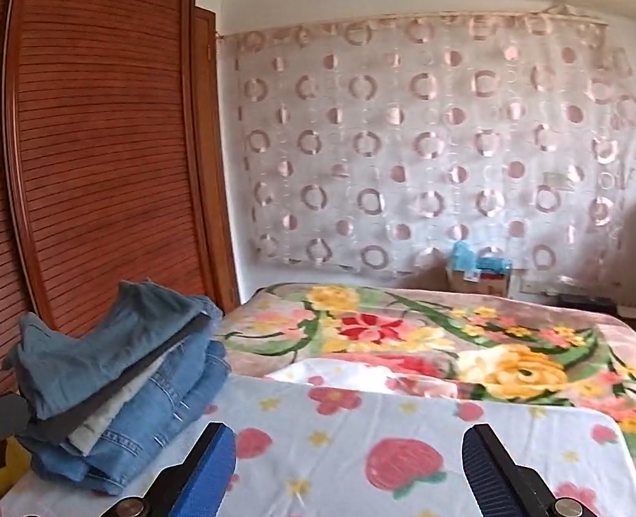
1. Which one is more distant from the lens: pixel <254, 239> or the cardboard box?
pixel <254, 239>
